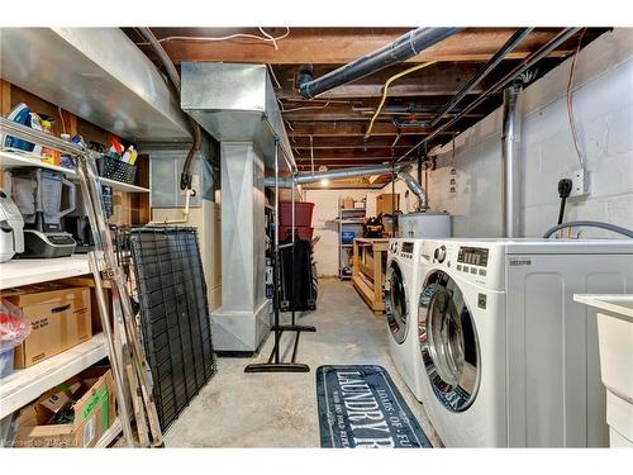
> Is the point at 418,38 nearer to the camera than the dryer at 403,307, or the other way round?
point at 418,38
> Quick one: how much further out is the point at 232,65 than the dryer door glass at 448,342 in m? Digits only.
0.3
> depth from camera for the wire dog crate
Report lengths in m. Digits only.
1.7
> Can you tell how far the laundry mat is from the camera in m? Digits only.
1.6
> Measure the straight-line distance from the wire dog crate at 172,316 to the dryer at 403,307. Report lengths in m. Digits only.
1.2
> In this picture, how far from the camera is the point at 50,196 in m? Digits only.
1.4
